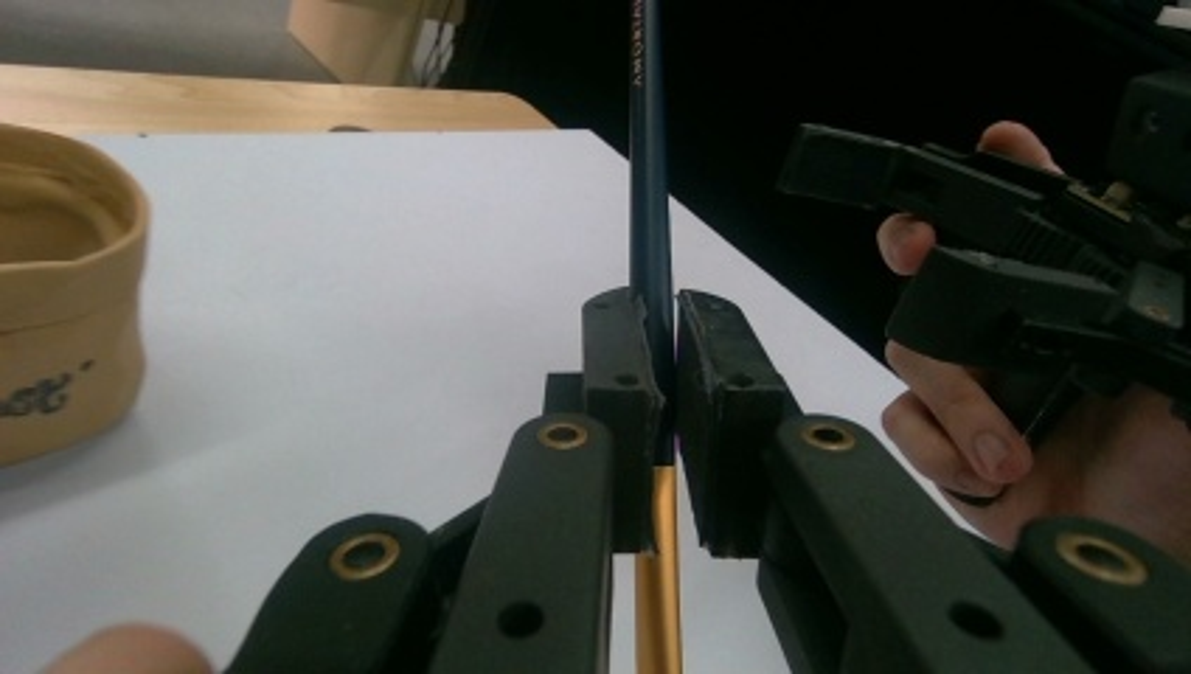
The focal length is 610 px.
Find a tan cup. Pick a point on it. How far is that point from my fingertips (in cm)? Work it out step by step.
Where the fingertips would meet: pixel (649, 347), depth ≈ 11.2 cm
Tan cup: pixel (71, 197), depth ≈ 18.5 cm
Ahead = object depth - fingertip depth = 18.5 - 11.2 = 7.3 cm
Right of the fingertips ≈ -17.0 cm
Down from the fingertips ≈ -4.4 cm
Total distance = √(ahead² + right² + down²) = √(7.3² + (-17.0)² + (-4.4)²) = 19.0 cm
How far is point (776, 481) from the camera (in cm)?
7.3
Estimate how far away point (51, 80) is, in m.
0.343
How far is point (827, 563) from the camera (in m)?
0.060
